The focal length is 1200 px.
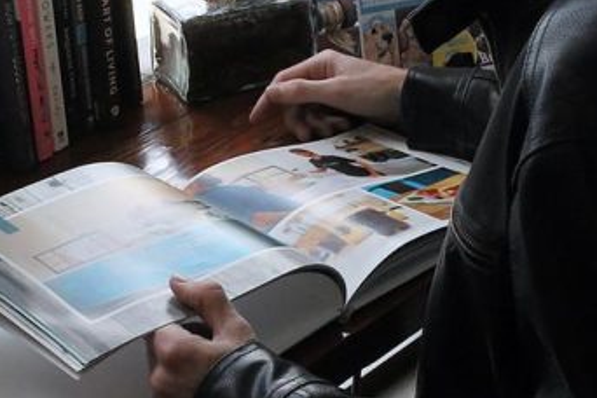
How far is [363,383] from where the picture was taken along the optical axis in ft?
6.04

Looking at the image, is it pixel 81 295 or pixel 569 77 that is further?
pixel 81 295

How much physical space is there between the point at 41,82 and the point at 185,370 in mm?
470

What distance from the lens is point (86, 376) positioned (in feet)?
2.96

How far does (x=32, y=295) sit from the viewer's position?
89 centimetres

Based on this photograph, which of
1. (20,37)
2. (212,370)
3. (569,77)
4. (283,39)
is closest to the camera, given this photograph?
(569,77)

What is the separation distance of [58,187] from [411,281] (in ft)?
1.06

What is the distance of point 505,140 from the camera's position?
736 millimetres

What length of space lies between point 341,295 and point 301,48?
0.54 m

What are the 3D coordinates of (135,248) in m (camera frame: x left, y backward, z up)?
(0.13, -0.96, -0.04)

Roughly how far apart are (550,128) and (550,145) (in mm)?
10

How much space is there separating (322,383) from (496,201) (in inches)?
7.7

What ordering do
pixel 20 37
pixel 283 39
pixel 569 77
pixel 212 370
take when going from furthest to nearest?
pixel 283 39
pixel 20 37
pixel 212 370
pixel 569 77

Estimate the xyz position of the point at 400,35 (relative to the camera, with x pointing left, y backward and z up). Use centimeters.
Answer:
(-12, -144, 20)

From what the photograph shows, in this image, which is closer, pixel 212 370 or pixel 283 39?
pixel 212 370

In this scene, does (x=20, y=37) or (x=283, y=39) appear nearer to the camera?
(x=20, y=37)

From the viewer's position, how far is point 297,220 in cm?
109

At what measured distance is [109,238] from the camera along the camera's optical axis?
97 cm

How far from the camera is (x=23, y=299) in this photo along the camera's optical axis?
34.8 inches

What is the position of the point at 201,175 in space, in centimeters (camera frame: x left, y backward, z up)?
(9, -117, 2)

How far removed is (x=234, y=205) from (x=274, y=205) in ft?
0.12

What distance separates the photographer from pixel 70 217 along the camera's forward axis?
1005 millimetres

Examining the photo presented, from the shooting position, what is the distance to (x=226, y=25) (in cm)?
138
